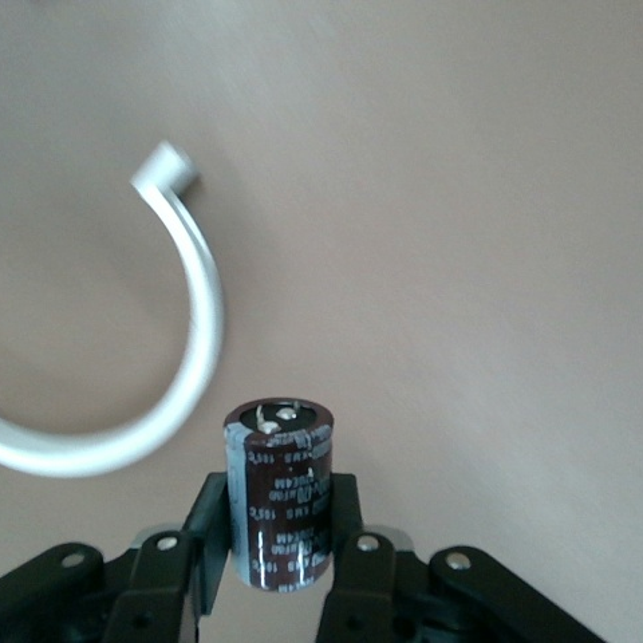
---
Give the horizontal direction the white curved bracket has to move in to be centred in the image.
Right

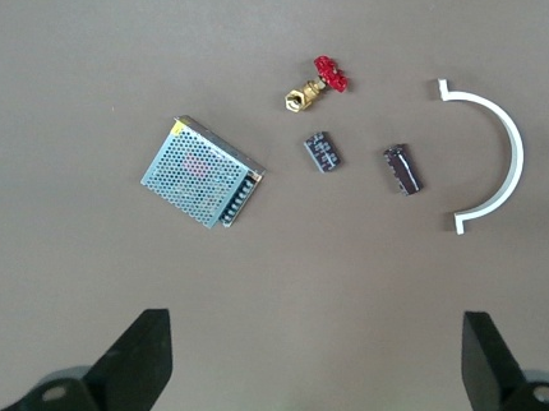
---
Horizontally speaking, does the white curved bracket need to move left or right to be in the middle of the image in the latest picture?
Left

